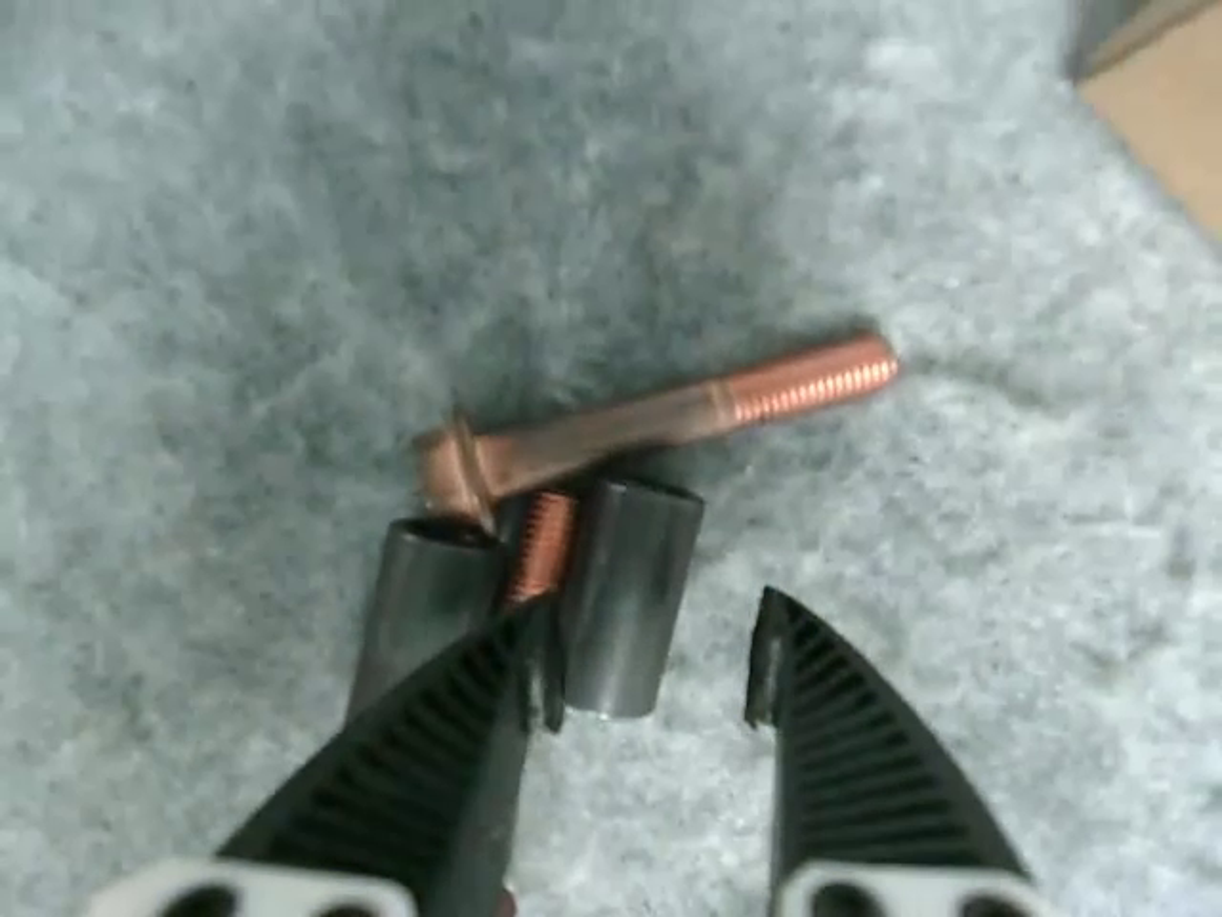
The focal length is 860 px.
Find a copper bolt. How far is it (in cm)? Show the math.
Position in the image: (468, 472)
Endpoints: (420, 482), (871, 392)
Apparent size = sqrt((871 - 420)^2 + (482 - 392)^2) = 460 px
Physical size: about 7.0 cm
Distance = focal length * physical size / apparent size = 860 * 7.0 / 460 = 13.1 cm
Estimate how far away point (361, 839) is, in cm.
8.0
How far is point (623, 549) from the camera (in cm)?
12.5
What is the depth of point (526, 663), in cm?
11.1
